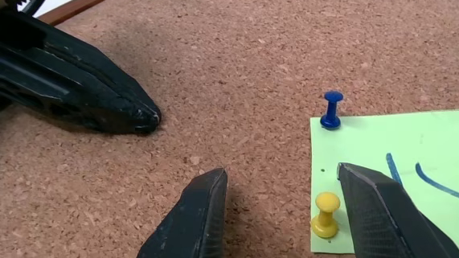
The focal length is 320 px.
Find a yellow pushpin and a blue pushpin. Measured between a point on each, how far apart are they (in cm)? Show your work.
Yellow pushpin: pixel (325, 214), depth ≈ 9.0 cm
Blue pushpin: pixel (330, 108), depth ≈ 11.6 cm
Offset across the image ≈ 3.4 cm
Depth offset = 11.6 − 9.0 = 2.6 cm
Straight-line distance = √(offset across the image² + depth offset²) = √(3.4² + 2.6²) = 4.3 cm
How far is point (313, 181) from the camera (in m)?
0.108
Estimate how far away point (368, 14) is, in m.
0.166
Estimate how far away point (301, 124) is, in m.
0.125
